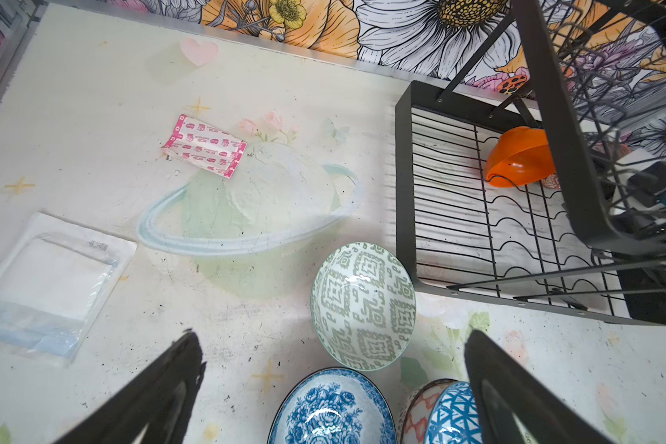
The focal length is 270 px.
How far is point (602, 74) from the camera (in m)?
0.56
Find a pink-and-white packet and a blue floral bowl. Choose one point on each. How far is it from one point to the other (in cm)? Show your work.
Pink-and-white packet: pixel (201, 145), depth ~ 35.1 cm
Blue floral bowl: pixel (335, 409), depth ~ 28.5 cm
Offset across the image ~ 32.3 cm
Depth offset = 35.1 - 28.5 = 6.6 cm
Total distance = sqrt(offset across the image**2 + depth offset**2) = sqrt(32.3**2 + 6.6**2) = 33.0 cm
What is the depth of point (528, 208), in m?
0.45
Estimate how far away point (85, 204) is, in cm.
29.3
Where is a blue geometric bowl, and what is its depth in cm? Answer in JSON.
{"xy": [452, 426], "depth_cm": 23.8}
